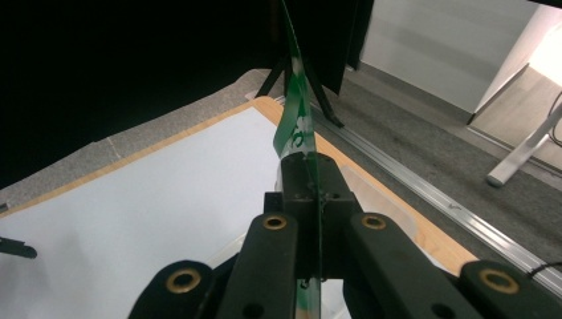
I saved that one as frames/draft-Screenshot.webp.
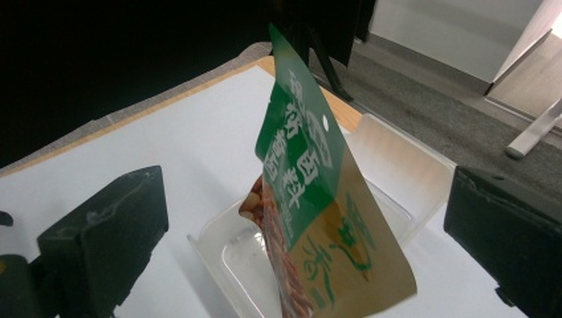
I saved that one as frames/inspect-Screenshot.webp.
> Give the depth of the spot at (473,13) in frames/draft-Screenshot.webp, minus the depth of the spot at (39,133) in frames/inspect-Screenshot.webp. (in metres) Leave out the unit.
0.20
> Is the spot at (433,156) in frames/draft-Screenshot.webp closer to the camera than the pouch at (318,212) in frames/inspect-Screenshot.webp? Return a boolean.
false
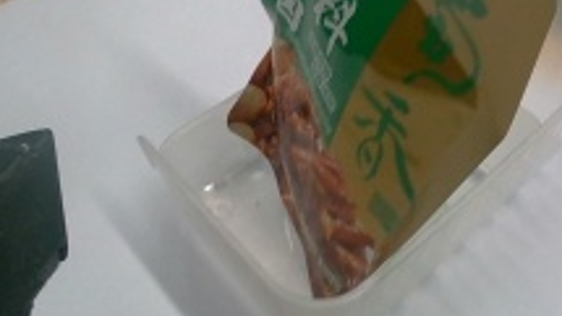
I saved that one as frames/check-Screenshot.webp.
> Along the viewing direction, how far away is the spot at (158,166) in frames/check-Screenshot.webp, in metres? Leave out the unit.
0.27
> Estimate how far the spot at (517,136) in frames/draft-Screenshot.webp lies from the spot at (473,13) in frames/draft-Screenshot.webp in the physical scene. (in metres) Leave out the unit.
0.67
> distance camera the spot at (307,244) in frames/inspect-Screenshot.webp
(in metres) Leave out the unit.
0.19
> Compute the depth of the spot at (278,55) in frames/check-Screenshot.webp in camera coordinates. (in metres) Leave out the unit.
0.28
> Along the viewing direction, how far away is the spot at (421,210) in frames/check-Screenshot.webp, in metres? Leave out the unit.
0.18
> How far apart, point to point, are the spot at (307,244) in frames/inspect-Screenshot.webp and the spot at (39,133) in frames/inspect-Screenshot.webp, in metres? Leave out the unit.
1.30
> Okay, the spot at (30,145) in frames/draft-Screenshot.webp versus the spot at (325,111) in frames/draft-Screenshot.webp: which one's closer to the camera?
spot at (30,145) in frames/draft-Screenshot.webp
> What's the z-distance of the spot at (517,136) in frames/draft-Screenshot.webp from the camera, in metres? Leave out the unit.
1.48
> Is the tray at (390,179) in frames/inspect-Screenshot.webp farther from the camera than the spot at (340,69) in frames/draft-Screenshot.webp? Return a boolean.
false
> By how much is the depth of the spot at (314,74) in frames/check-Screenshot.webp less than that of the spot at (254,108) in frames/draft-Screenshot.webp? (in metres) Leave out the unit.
0.38
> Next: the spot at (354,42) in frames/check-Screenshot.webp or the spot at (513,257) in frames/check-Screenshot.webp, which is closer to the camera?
spot at (354,42) in frames/check-Screenshot.webp
